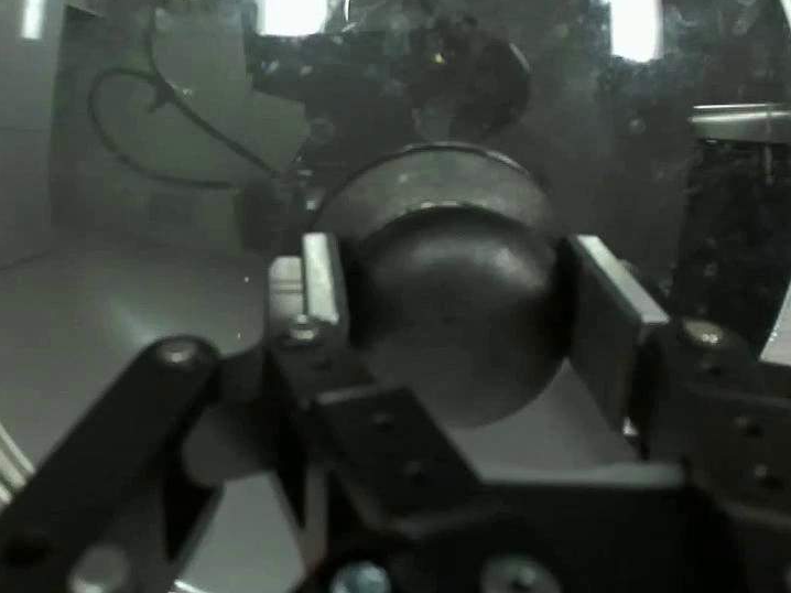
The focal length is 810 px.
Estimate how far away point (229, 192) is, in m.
0.207
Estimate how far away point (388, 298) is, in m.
0.157
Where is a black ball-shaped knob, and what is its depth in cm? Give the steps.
Pixel: (458, 351)
Edges: (452, 205), (463, 426)
Size in the image = √((463 − 452)² + (426 − 205)²) = 221 px
Physical size ≈ 4.4 cm
Distance = focal length × physical size ÷ size in the image = 810 × 4.4 ÷ 221 = 16.1 cm
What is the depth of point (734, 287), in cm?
21.6
